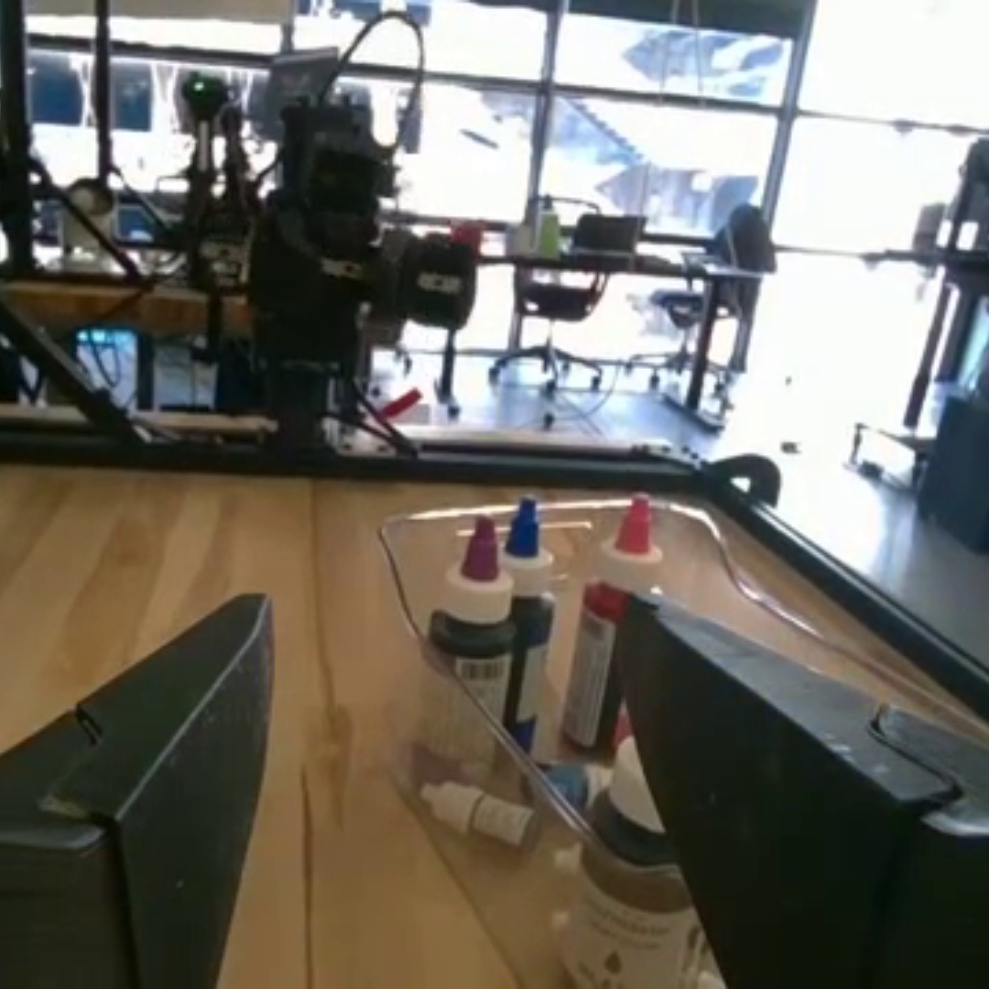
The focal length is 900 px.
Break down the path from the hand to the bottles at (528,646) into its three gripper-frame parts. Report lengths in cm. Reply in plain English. To get to the bottles at (528,646): 5.0 centimeters right, 13.5 centimeters down and 23.1 centimeters forward.
